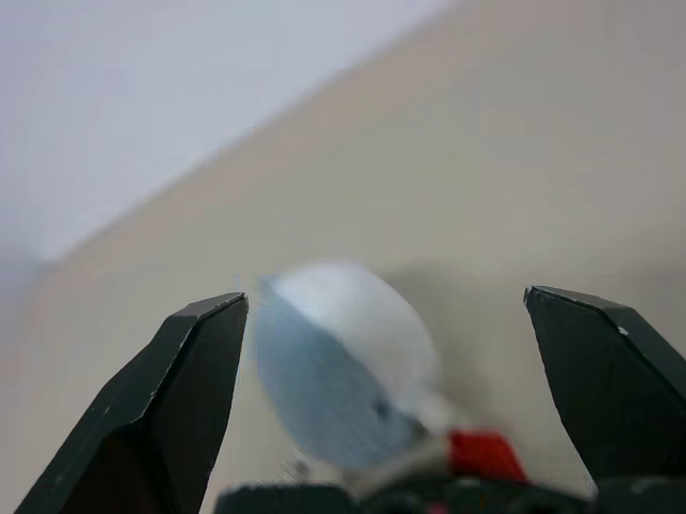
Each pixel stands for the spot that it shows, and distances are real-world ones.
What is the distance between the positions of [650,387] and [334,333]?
0.311 feet

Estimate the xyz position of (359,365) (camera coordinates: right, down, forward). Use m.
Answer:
(0.008, 0.037, 0.143)

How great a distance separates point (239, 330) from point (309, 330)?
0.170ft

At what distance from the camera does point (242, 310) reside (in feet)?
0.338

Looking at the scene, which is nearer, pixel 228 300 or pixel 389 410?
pixel 228 300

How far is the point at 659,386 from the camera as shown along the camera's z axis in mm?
63

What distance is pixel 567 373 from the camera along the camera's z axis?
8.7 centimetres

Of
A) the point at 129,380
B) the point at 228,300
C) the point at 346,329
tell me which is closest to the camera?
the point at 129,380

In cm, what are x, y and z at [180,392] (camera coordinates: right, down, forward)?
(-2.5, 2.2, 6.7)

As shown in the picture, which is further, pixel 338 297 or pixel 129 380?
pixel 338 297

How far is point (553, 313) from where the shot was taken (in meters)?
0.094

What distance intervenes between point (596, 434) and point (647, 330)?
22mm

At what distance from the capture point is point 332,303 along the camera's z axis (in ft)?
0.487

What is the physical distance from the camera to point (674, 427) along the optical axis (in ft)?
0.201

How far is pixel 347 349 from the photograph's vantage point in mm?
144

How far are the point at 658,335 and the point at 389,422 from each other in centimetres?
9.6

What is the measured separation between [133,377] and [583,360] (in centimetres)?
8.1

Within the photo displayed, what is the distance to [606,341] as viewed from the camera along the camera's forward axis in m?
0.075

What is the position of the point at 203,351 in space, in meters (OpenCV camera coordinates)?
(-0.024, 0.017, 0.076)

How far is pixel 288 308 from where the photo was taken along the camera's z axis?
14.7 cm

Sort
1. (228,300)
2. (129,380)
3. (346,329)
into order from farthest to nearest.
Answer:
(346,329) > (228,300) > (129,380)

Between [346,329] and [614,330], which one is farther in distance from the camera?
[346,329]
